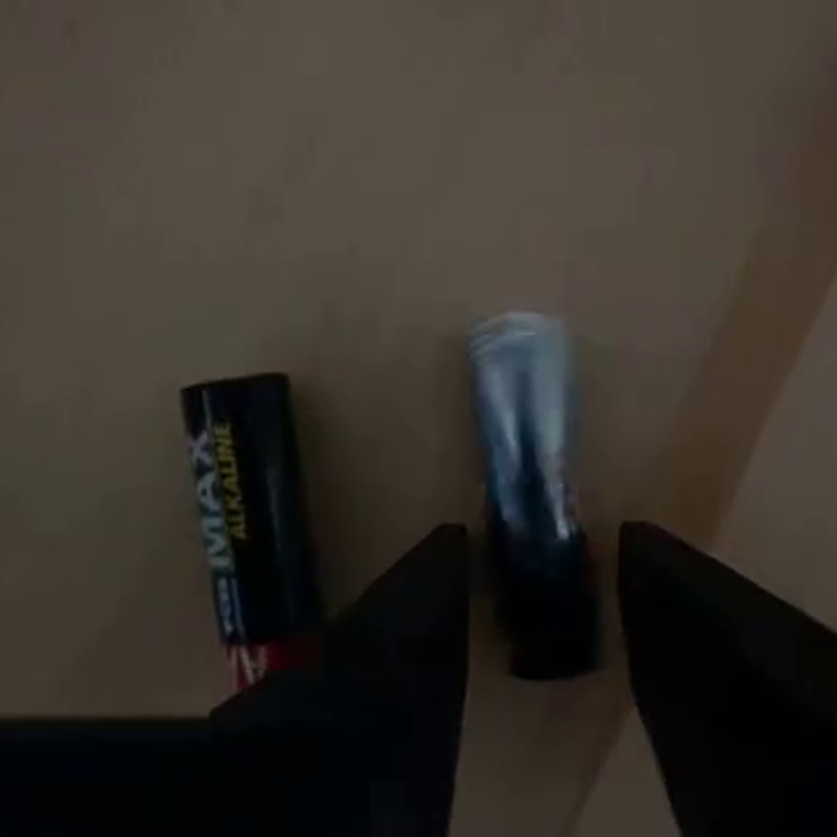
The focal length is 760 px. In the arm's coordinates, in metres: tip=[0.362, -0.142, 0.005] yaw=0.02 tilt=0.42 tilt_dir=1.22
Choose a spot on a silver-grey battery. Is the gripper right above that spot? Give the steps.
Silver-grey battery: pixel (526, 475)
Where the gripper would land: (544, 556)
Gap right in the picture ≈ -0.004 m
Gap up in the picture ≈ 0.012 m
Picture right, in the arm's axes = (cos(yaw), sin(yaw)) = (cos(0.02), sin(0.02)) = (1.000, 0.020)
Picture up, in the arm's axes = (-sin(yaw), cos(yaw)) = (-0.020, 1.000)
Move = gap right × picture right + gap up × picture up = -0.004 × (1.000, 0.020) + 0.012 × (-0.020, 1.000) = (-0.004, 0.012) m
Target = tip + move = (0.362, -0.142) + (-0.004, 0.012) = (0.358, -0.130) m
Distance to move = √((-0.004)² + 0.012²) = 0.013 m
Lined up (within 0.02 m)? 0.013 < 0.02, so yes
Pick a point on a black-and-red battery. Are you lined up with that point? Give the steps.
Black-and-red battery: pixel (242, 524)
Where the gripper would land: (544, 556)
Gap right in the picture ≈ -0.041 m
Gap up in the picture ≈ 0.007 m
Picture right, in the arm's axes = (cos(yaw), sin(yaw)) = (cos(0.02), sin(0.02)) = (1.000, 0.020)
Picture up, in the arm's axes = (-sin(yaw), cos(yaw)) = (-0.020, 1.000)
Move = gap right × picture right + gap up × picture up = -0.041 × (1.000, 0.020) + 0.007 × (-0.020, 1.000) = (-0.041, 0.006) m
Target = tip + move = (0.362, -0.142) + (-0.041, 0.006) = (0.321, -0.136) m
Distance to move = √((-0.041)² + 0.006²) = 0.041 m
Lined up (within 0.02 m)? 0.041 ≥ 0.02, so no
